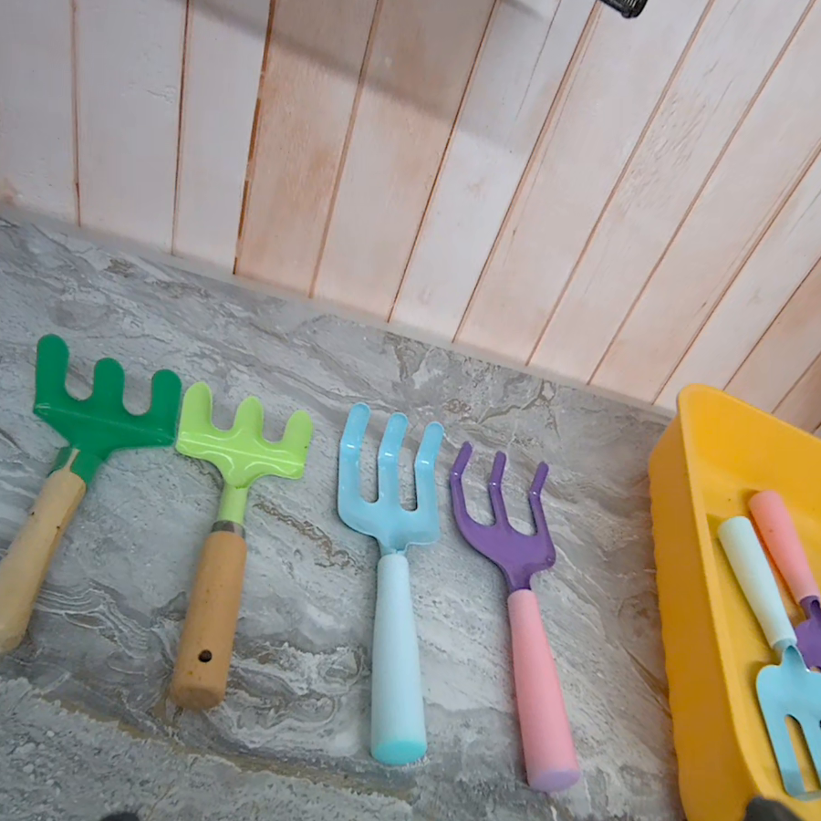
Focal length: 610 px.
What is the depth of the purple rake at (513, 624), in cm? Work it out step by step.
True size ≈ 20.4 cm
Edge pixels: (496, 453), (531, 786)
Size in the image = √((531 − 496)² + (786 − 453)²) = 335 px
Depth = focal length × true size / size in the image = 610 × 20.4 / 335 = 37.1 cm
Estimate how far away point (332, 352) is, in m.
0.465
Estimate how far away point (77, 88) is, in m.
0.426
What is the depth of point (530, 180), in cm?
48.7
